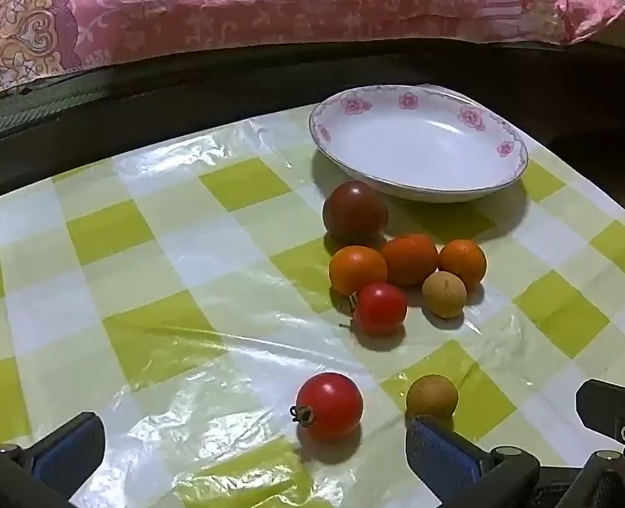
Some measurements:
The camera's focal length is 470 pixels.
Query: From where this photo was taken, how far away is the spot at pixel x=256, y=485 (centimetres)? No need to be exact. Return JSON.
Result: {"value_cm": 18}
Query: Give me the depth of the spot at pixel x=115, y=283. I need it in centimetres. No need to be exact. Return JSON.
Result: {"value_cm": 27}
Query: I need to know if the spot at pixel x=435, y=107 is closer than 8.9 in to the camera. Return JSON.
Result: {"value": false}
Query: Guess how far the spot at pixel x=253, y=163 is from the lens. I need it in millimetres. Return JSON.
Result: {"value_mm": 380}
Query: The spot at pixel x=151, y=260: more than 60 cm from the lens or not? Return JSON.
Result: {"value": false}
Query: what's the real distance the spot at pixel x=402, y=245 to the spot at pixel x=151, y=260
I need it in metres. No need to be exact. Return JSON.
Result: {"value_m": 0.16}
